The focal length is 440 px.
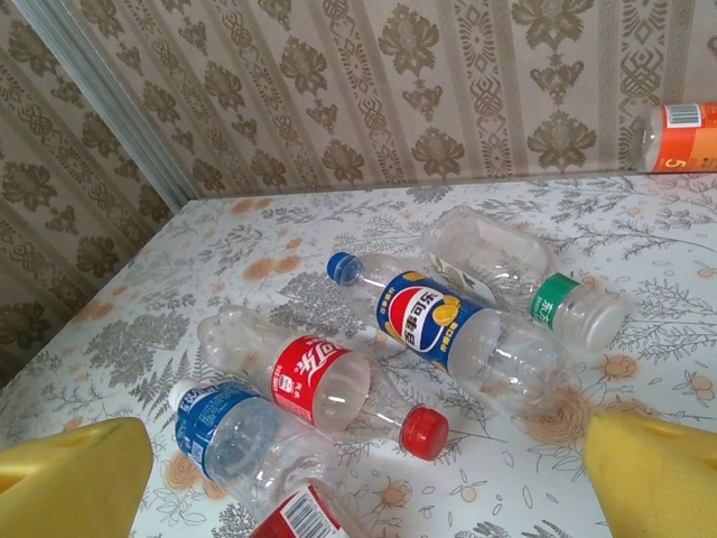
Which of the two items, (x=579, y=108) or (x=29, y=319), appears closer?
(x=579, y=108)

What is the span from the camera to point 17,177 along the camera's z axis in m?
0.600

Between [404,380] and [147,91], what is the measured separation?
0.609 metres

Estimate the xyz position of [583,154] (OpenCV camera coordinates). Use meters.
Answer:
(0.240, -0.124, 0.471)

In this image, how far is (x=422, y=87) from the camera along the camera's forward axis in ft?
1.613

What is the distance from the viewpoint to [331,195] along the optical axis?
604 millimetres

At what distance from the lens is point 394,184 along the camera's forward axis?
60.7 centimetres

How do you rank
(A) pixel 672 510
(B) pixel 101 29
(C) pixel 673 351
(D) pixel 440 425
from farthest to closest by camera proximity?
(B) pixel 101 29 → (C) pixel 673 351 → (D) pixel 440 425 → (A) pixel 672 510

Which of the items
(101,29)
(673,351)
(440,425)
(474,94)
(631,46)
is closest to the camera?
(440,425)

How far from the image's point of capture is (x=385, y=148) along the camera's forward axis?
572 millimetres

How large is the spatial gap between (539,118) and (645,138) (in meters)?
0.104

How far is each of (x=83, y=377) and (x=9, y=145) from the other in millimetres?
346

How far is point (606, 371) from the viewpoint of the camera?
0.297 m

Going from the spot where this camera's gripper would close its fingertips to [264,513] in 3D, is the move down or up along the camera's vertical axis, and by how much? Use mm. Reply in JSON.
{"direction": "down", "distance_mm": 112}

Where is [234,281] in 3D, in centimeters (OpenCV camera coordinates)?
(-15.5, 1.6, 53.3)

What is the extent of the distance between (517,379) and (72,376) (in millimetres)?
502

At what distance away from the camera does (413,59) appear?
472 mm

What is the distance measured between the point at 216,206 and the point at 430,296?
498 millimetres

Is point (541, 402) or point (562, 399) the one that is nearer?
point (541, 402)

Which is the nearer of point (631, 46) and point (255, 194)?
point (631, 46)

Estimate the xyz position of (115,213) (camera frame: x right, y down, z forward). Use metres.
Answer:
(-0.407, -0.091, 0.719)

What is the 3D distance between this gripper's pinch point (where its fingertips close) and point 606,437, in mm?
48

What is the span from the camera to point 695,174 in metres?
0.400

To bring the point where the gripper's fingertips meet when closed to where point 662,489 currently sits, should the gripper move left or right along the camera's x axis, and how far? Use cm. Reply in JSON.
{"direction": "right", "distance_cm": 4.8}

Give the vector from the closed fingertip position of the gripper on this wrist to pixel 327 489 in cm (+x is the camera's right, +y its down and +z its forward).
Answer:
(-2.1, 9.1, 15.7)

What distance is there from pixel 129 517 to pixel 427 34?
0.478 m

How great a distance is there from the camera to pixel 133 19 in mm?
583
